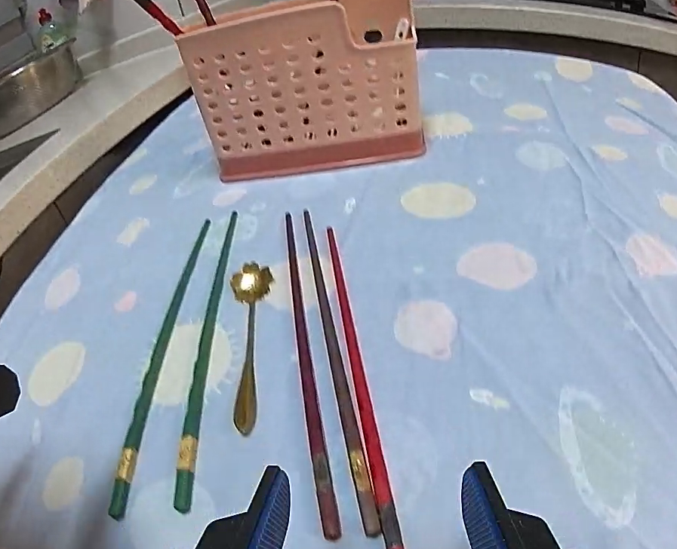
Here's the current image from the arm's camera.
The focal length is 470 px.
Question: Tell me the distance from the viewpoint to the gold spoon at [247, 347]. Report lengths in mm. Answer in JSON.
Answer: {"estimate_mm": 260}

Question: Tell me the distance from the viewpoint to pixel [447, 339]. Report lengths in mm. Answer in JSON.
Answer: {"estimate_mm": 238}

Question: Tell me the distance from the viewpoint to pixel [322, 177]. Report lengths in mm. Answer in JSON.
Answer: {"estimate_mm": 387}

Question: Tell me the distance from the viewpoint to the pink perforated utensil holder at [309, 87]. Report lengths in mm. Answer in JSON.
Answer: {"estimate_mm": 349}

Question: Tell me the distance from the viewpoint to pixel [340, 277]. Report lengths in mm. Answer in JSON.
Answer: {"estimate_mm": 287}

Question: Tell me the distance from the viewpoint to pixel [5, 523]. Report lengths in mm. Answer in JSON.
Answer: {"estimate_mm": 196}

